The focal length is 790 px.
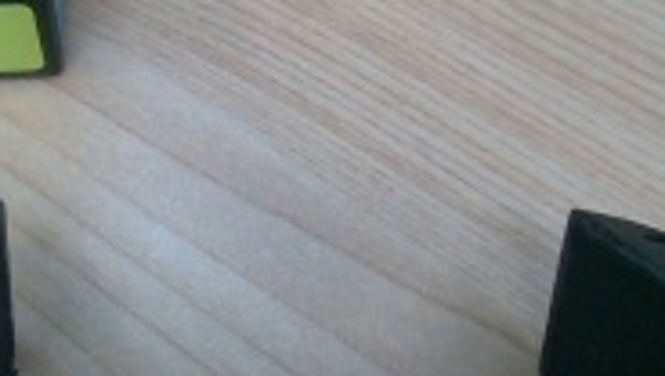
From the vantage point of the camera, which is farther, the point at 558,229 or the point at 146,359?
the point at 558,229

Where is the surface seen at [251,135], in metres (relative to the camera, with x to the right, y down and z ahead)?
(-0.013, -0.008, 0.122)

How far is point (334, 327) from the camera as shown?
108 millimetres

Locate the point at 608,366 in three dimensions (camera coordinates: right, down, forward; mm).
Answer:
(28, 19, 87)

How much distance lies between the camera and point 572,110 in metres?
0.134

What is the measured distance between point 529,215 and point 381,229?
0.88 inches

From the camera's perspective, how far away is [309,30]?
135 millimetres

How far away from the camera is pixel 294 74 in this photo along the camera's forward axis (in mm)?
130

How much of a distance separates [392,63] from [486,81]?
0.015 metres

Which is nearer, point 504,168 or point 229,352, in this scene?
point 229,352

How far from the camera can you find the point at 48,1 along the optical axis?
10.9cm

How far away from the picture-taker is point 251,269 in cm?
11.0

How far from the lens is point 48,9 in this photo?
110 mm

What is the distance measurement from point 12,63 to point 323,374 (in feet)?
0.218

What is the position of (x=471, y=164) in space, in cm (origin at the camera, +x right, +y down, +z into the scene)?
(2.1, -0.3, 12.5)

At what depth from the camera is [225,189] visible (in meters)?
0.116

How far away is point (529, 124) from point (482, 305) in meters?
0.033

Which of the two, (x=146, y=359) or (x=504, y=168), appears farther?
(x=504, y=168)

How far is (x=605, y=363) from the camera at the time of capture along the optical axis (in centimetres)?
8.7
